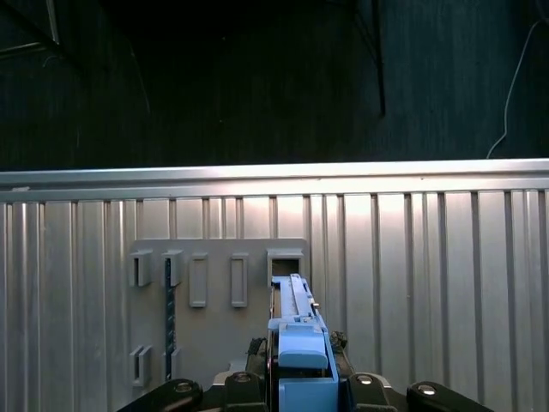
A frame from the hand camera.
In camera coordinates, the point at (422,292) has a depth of 394 millimeters.
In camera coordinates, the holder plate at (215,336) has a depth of 387 millimeters.
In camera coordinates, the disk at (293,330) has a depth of 138 millimeters.
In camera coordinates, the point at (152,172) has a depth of 396 millimeters.
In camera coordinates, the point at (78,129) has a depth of 1201 millimeters.
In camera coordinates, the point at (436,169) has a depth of 392 millimeters.
